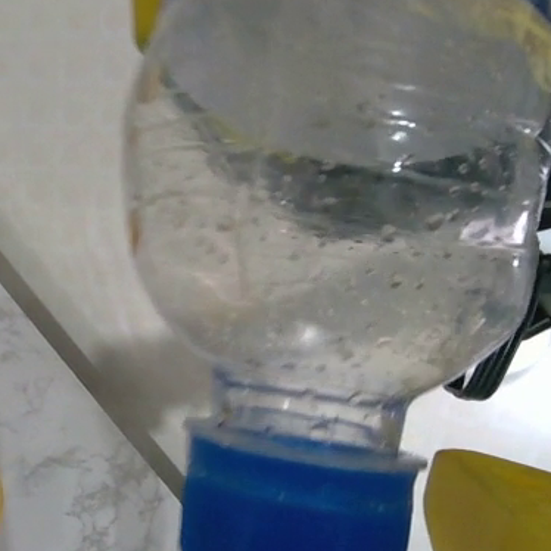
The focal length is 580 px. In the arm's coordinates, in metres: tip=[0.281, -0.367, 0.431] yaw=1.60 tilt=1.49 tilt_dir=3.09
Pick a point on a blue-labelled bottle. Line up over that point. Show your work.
Blue-labelled bottle: pixel (342, 111)
Going straight down, the gripper lands at: (213, 476)
Gap right in the image: about -0.031 m (measured parallel to the ground, though from here the point appears right of the landing spot)
Gap up in the image: about 0.009 m
Image right, in the arm's axes = (cos(yaw), sin(yaw)) = (cos(1.60), sin(1.60)) = (-0.029, 1.000)
Image up, in the arm's axes = (-sin(yaw), cos(yaw)) = (-1.000, -0.029)
Move = gap right * image right + gap up * image up = -0.031 * (-0.029, 1.000) + 0.009 * (-1.000, -0.029) = (-0.008, -0.031) m
Target = tip + move = (0.281, -0.367) + (-0.008, -0.031) = (0.273, -0.398) m
Length of the move = sqrt((-0.008)^2 + (-0.031)^2) = 0.032 m
Lined up already (within 0.02 m)? 0.032 >= 0.02, so no
